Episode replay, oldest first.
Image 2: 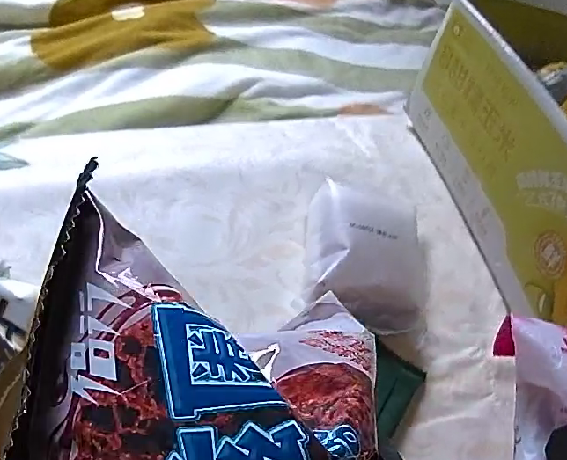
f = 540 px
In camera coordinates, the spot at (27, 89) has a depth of 62.3 centimeters.
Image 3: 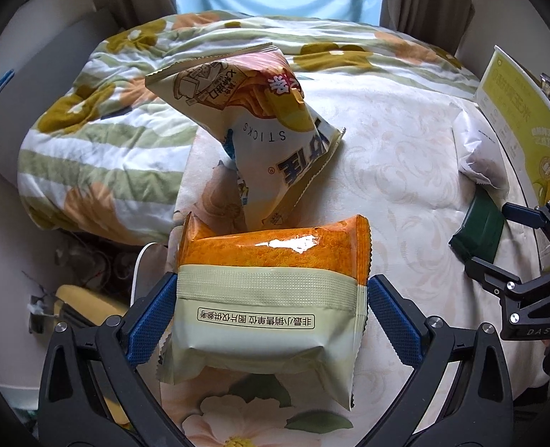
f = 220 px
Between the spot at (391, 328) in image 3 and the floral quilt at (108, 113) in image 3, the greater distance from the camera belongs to the floral quilt at (108, 113) in image 3.
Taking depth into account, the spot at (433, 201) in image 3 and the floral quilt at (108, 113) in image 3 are 82.0 centimeters apart.
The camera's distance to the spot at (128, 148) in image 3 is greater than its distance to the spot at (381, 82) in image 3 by 23.0 centimeters.
